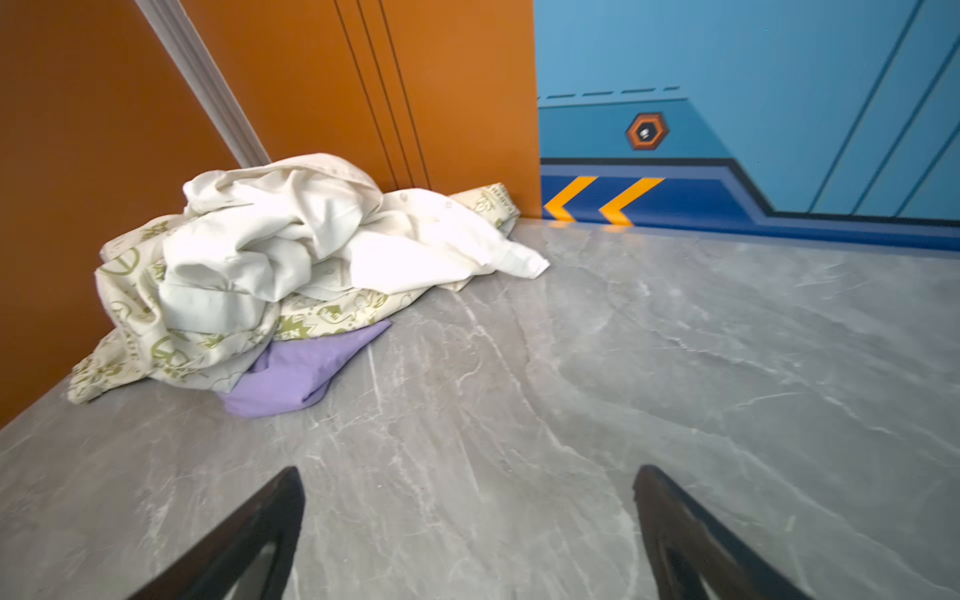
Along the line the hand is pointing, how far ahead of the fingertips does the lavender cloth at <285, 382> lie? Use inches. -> 9 inches.
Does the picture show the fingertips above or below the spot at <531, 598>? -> Above.
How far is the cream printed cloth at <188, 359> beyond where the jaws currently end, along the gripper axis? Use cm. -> 19 centimeters.
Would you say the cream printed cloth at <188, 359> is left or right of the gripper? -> Left.
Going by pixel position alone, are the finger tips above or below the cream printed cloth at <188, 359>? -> Below.
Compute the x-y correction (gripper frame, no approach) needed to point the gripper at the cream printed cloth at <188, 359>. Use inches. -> Left: 10 inches / down: 4 inches.
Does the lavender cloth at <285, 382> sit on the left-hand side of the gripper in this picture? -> Yes.
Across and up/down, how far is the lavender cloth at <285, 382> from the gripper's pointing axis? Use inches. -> Left: 8 inches / down: 6 inches.
